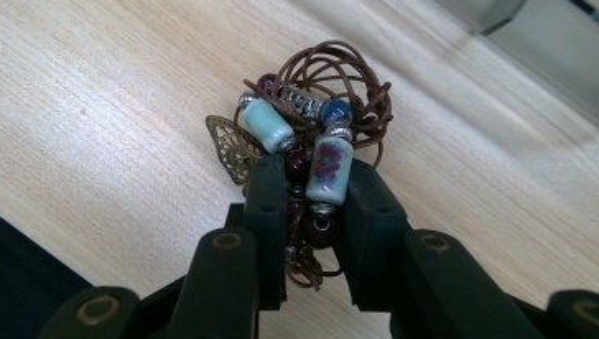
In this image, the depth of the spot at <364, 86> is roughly 12 centimetres.
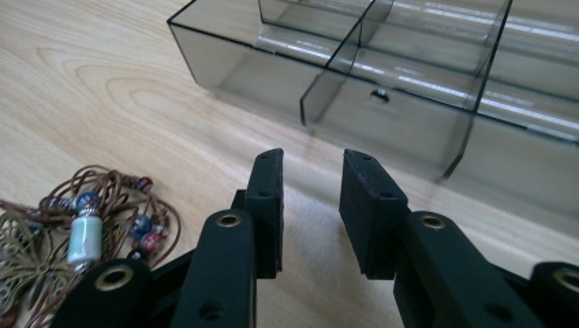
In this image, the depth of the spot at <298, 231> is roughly 11 centimetres.
